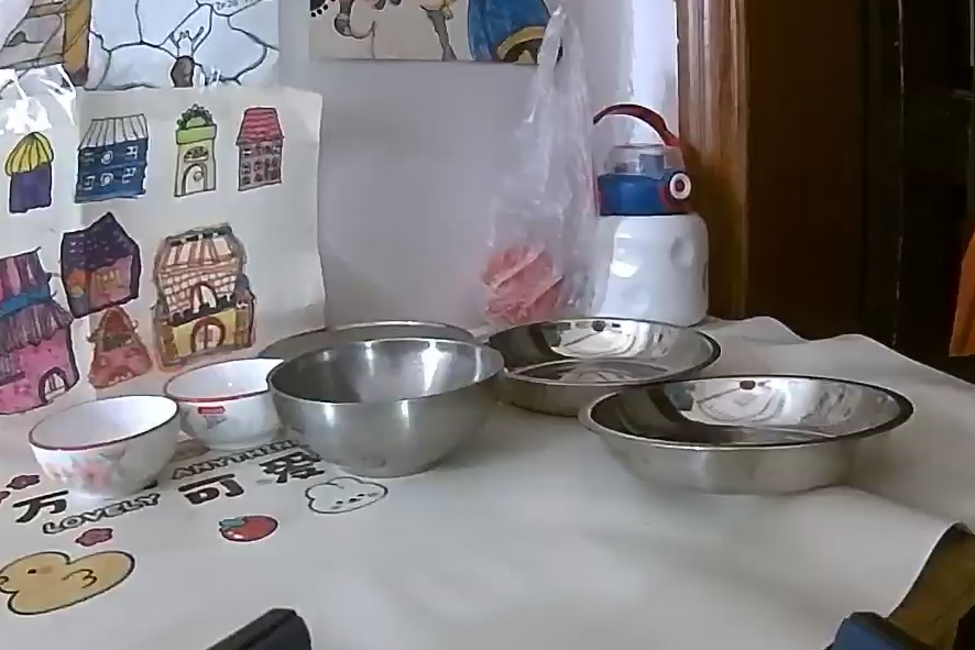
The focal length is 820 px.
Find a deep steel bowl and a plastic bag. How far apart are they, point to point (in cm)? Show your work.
Deep steel bowl: pixel (394, 404), depth: about 39.2 cm
Plastic bag: pixel (540, 215), depth: about 64.4 cm
Offset in the image plane: about 16.9 cm
Depth offset = 64.4 - 39.2 = 25.2 cm
Straight-line distance = sqrt(offset in the image plane^2 + depth offset^2) = sqrt(16.9^2 + 25.2^2) = 30.3 cm
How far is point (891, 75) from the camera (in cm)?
80.7
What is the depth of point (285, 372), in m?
0.438
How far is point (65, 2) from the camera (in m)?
0.440
